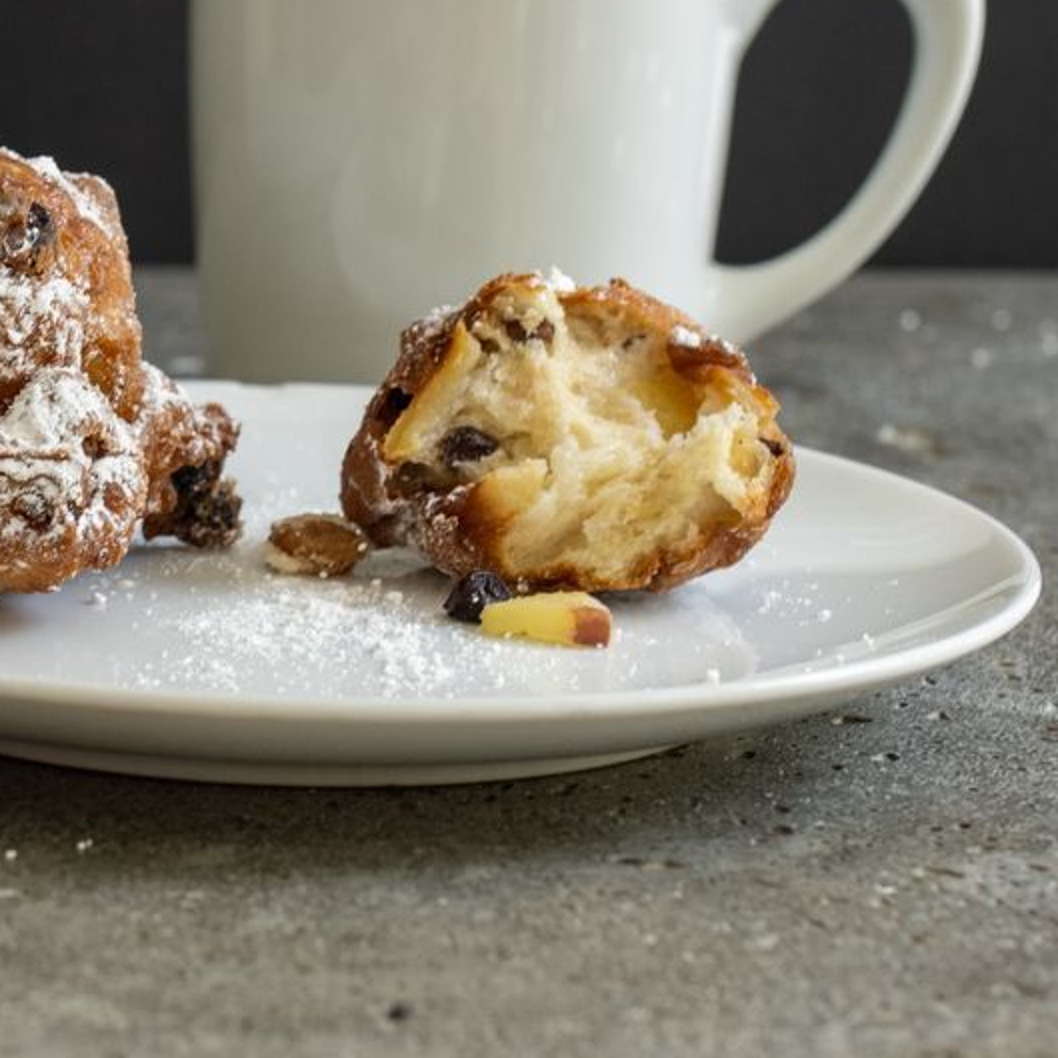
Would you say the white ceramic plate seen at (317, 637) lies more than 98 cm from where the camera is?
no

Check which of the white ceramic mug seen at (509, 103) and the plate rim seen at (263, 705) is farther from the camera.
the white ceramic mug

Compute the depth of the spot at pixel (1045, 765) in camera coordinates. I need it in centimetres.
about 52.2 cm

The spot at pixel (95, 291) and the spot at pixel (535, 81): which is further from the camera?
the spot at pixel (535, 81)

